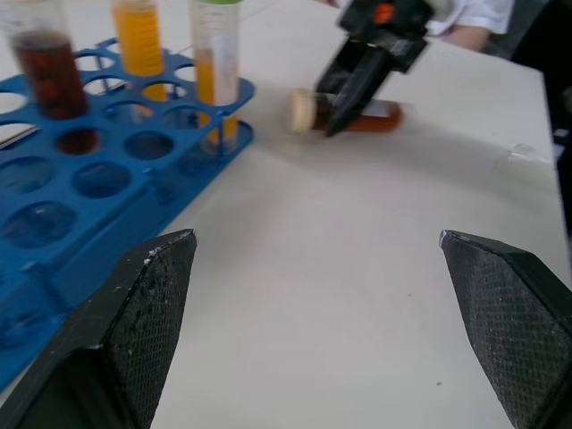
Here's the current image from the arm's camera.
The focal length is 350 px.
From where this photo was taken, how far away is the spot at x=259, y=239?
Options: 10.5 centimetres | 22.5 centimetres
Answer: 22.5 centimetres
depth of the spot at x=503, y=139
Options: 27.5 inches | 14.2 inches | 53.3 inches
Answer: 14.2 inches
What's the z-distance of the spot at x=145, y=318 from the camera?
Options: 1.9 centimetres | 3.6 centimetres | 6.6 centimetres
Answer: 6.6 centimetres
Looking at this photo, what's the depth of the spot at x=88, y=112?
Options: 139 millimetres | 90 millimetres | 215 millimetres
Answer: 215 millimetres
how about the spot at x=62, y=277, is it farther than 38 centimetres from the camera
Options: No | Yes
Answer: No
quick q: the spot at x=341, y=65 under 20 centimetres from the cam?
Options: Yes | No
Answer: No
